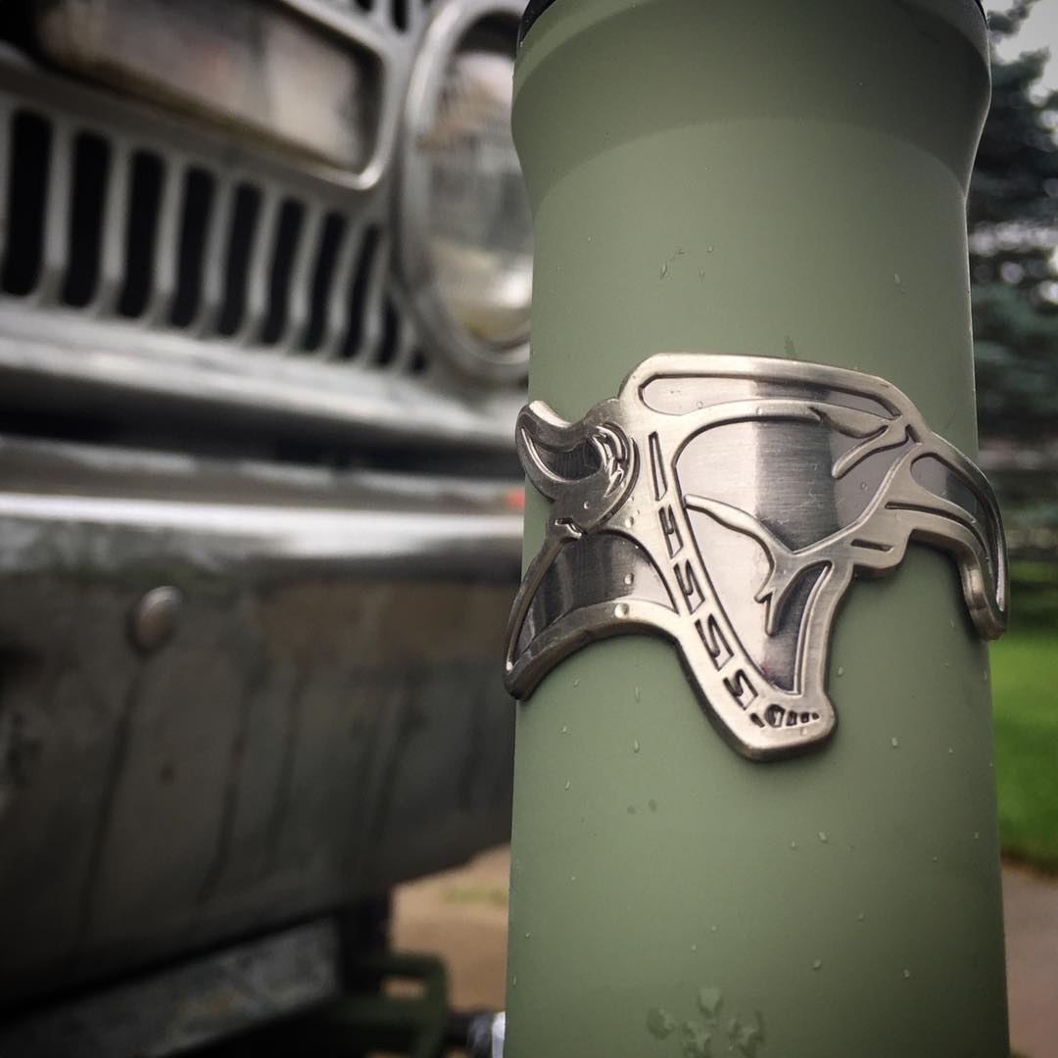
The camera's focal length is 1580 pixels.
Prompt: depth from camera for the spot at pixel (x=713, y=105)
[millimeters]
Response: 796 millimeters, roughly.

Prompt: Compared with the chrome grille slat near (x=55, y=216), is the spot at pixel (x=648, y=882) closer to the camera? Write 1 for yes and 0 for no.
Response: 1

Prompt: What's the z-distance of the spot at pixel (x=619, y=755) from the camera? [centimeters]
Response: 77.2 centimeters or so.

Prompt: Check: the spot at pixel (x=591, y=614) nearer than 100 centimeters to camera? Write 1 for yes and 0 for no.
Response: 1

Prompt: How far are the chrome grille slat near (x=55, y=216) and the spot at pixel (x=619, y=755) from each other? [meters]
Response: Around 0.619 meters.

